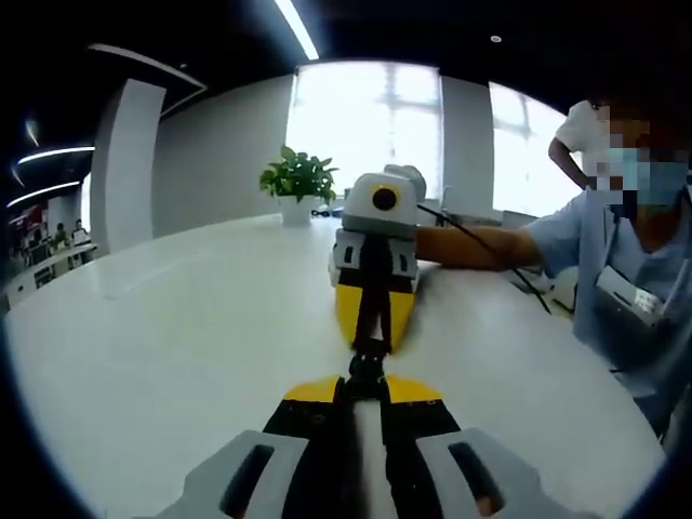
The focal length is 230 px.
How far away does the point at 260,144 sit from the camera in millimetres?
2167

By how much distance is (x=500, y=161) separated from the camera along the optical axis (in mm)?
2014

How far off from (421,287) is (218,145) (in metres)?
3.088

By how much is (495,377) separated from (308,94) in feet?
9.569

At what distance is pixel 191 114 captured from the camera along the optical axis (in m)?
2.031

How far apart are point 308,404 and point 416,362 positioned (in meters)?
0.097

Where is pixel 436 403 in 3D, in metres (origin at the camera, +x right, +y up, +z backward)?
(0.031, -0.051, -0.076)

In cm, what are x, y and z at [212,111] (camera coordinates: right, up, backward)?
(-193.1, 216.5, -203.1)

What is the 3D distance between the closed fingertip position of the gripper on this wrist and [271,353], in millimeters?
69

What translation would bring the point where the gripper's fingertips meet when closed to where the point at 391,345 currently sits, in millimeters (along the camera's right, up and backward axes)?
(28, -2, -34)

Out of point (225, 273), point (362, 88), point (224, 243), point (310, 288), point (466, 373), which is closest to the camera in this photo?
point (466, 373)

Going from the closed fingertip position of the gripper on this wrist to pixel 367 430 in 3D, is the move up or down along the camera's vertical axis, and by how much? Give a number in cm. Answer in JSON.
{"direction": "down", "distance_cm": 3.0}

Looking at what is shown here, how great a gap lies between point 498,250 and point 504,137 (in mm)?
2658

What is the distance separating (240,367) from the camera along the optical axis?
136 mm

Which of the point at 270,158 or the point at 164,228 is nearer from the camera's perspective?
the point at 270,158

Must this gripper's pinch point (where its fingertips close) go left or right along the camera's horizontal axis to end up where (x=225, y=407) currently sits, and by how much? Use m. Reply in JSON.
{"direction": "left", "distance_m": 0.073}

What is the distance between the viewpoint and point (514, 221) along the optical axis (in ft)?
5.190

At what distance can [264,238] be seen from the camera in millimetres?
629

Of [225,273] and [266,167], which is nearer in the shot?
[225,273]

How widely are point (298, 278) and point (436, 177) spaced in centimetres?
234.0

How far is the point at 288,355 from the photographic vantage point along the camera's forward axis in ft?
0.509

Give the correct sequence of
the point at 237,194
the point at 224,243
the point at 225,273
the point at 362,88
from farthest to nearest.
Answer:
the point at 237,194 > the point at 362,88 > the point at 224,243 > the point at 225,273

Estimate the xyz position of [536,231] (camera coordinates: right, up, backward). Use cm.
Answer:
(31.3, 7.2, -30.2)

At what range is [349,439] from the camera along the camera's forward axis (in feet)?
0.300

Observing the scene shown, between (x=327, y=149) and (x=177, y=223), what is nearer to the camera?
(x=327, y=149)

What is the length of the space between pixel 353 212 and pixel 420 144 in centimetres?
238.7

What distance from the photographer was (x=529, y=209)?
7.000 ft
